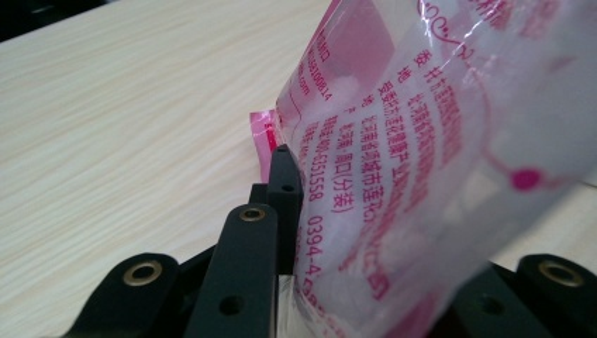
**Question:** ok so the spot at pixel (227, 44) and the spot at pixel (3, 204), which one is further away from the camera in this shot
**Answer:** I think the spot at pixel (227, 44).

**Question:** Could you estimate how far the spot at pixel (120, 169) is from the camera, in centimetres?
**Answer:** The depth is 20.5 cm.

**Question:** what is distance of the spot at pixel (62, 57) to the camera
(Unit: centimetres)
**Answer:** Around 29.6 cm.

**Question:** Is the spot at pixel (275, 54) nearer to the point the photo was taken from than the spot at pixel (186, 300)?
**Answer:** nope

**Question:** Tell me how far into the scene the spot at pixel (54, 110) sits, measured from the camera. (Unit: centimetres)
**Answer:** I'd say 24.8 cm.

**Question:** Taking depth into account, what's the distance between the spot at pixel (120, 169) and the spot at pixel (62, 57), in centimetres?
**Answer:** Somewhere around 18.1 cm.

